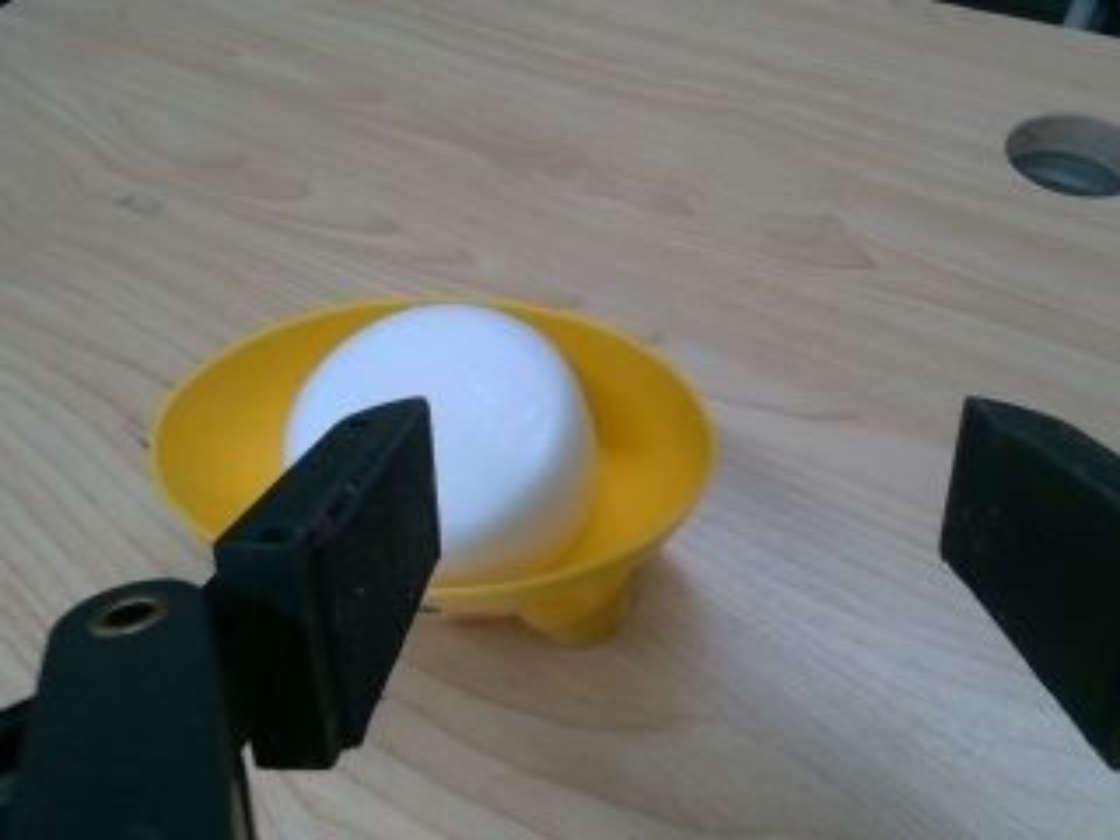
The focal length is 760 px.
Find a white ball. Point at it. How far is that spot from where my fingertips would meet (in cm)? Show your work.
Where the fingertips would meet: pixel (688, 463), depth ≈ 11.2 cm
White ball: pixel (453, 355), depth ≈ 16.3 cm
Ahead = object depth - fingertip depth = 16.3 - 11.2 = 5.1 cm
Right of the fingertips ≈ -4.6 cm
Down from the fingertips ≈ -2.0 cm
Straight-line distance = sqrt(ahead^2 + right^2 + down^2) = sqrt(5.1^2 + (-4.6)^2 + (-2.0)^2) = 7.2 cm
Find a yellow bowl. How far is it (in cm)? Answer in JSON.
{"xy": [225, 411], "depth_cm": 18.2}
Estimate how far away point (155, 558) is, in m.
0.217
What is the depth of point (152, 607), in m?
0.065
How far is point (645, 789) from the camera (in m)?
0.172
